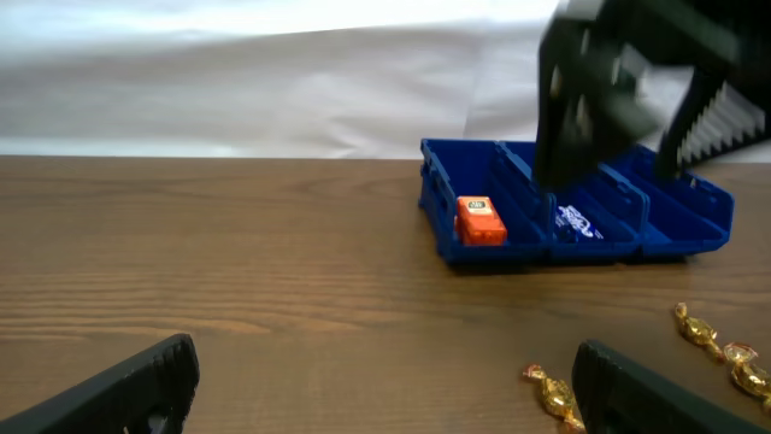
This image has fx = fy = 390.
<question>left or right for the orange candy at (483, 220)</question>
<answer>right</answer>
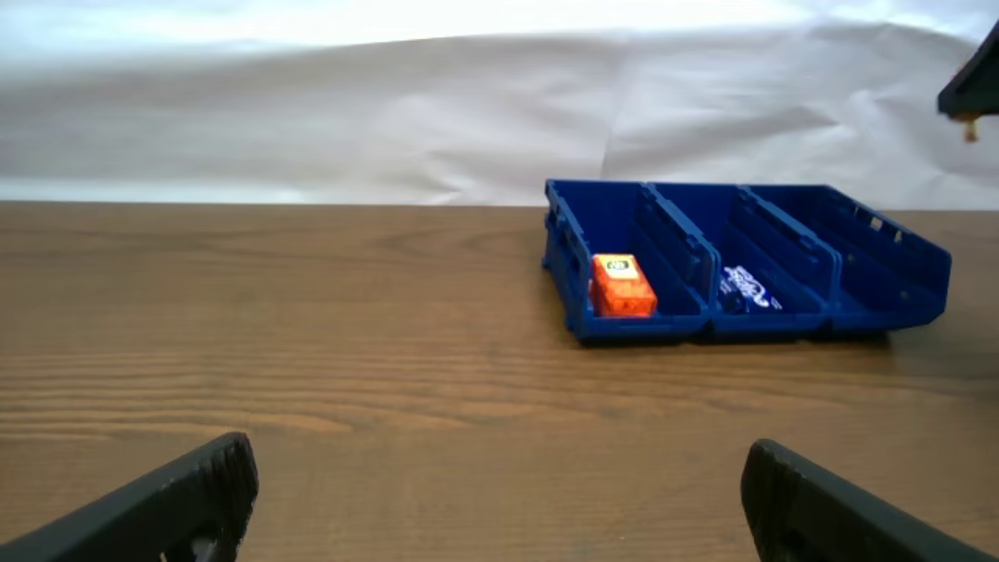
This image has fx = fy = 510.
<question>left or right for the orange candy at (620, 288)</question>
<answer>right</answer>
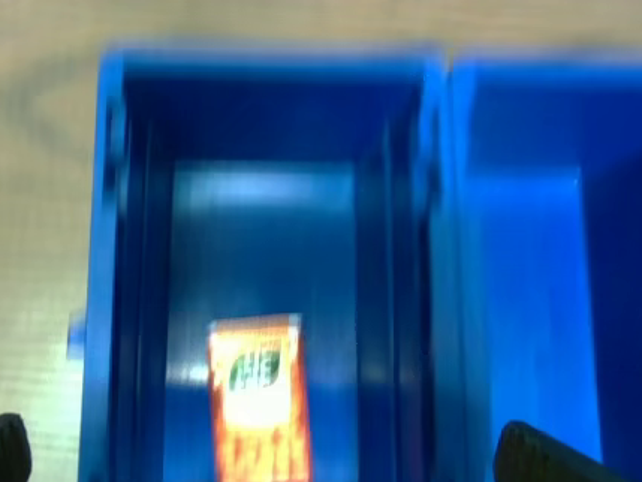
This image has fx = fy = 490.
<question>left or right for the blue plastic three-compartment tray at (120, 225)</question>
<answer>left</answer>
